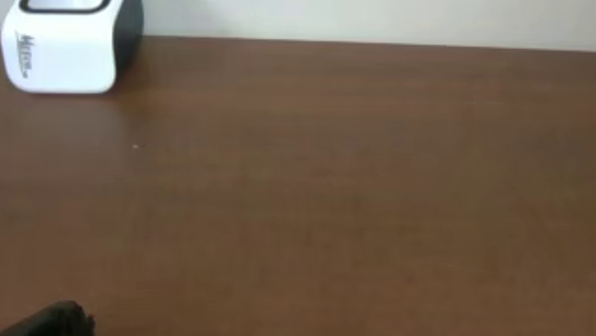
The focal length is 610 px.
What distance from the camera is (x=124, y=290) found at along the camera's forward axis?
1.145 ft

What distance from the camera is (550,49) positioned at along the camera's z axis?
594 millimetres

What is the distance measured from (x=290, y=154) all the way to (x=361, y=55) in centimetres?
18.9

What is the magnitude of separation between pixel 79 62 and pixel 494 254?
0.365 meters

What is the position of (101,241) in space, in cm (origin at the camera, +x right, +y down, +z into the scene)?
(-11.4, 4.2, 38.2)

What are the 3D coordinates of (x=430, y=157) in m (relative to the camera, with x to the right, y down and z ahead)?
(0.098, -0.008, 0.439)

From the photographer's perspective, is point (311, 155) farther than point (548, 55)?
No

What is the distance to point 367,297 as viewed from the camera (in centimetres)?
33.3

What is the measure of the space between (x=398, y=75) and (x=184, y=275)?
11.45 inches

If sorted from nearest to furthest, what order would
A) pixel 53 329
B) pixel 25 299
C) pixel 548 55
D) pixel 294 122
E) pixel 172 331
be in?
pixel 53 329, pixel 172 331, pixel 25 299, pixel 294 122, pixel 548 55

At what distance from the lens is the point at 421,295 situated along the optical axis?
0.331m

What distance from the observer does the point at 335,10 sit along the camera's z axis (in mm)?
608

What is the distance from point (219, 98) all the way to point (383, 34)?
0.193 meters

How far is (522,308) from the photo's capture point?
0.317 metres

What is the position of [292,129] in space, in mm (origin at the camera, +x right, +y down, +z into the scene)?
(-3, -31, 480)

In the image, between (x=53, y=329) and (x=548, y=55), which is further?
(x=548, y=55)

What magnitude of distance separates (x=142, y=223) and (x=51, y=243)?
51 mm

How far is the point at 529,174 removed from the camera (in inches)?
16.46

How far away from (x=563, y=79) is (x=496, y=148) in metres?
0.148

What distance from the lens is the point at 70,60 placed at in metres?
0.518

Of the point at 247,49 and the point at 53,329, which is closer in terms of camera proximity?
the point at 53,329

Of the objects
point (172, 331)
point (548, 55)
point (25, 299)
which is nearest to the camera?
point (172, 331)

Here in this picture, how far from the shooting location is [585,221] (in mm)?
373
